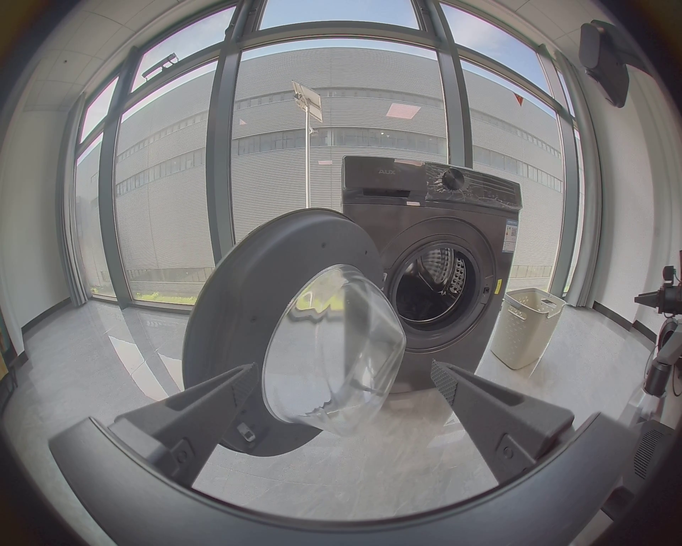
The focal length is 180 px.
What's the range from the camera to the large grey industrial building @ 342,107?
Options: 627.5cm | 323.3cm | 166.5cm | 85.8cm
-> 85.8cm
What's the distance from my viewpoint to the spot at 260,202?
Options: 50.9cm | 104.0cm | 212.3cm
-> 104.0cm
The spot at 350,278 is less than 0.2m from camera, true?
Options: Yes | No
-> No
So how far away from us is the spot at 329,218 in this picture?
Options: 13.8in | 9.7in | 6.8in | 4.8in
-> 9.7in
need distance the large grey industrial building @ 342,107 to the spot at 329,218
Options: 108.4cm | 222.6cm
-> 108.4cm
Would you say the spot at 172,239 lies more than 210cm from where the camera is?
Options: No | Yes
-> No
